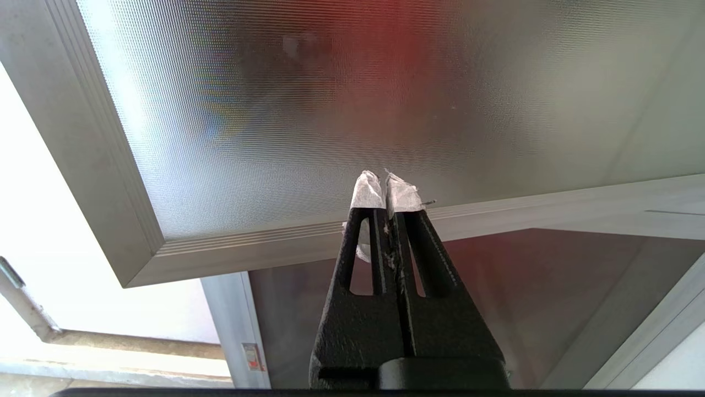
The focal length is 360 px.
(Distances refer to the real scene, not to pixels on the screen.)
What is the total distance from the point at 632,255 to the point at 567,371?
280 millimetres

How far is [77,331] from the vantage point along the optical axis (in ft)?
3.415

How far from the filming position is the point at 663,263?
0.418m

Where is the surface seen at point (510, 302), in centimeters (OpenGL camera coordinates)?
(21.4, -13.5, -48.4)

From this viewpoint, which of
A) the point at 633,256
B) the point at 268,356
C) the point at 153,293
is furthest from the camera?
the point at 153,293

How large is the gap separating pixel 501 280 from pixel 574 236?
0.337 ft

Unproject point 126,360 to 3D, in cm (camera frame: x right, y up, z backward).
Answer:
(-68.1, -46.9, -105.7)

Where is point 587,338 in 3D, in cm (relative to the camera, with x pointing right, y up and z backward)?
(35.0, -20.2, -52.7)

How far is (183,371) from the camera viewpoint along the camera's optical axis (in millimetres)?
1072

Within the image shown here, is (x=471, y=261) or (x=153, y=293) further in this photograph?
(x=153, y=293)

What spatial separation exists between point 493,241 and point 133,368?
1157 mm

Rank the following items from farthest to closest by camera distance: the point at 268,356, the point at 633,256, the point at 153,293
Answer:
the point at 153,293
the point at 268,356
the point at 633,256

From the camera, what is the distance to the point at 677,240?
15.47 inches

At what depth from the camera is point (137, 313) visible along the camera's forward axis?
961 millimetres

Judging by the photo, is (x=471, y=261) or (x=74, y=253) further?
(x=74, y=253)

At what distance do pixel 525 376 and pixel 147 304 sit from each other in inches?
35.28

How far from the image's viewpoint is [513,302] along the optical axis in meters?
0.484

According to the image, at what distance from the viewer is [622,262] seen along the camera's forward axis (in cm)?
42.3

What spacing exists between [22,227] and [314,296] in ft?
2.431

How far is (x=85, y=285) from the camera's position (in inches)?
35.41

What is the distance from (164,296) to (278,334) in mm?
495

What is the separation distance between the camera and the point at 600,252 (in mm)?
416

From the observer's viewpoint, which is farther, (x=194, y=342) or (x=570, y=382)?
(x=194, y=342)
